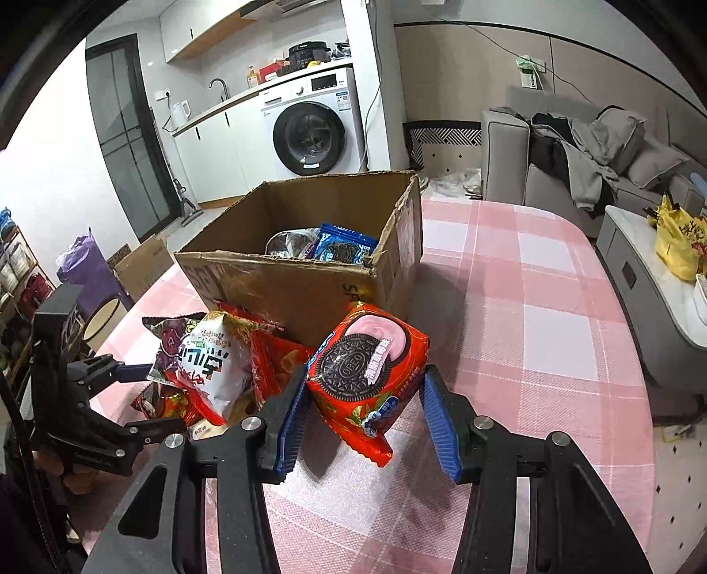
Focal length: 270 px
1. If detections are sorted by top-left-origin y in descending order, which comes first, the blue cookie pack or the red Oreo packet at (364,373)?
the red Oreo packet
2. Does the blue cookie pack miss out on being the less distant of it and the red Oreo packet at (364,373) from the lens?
yes
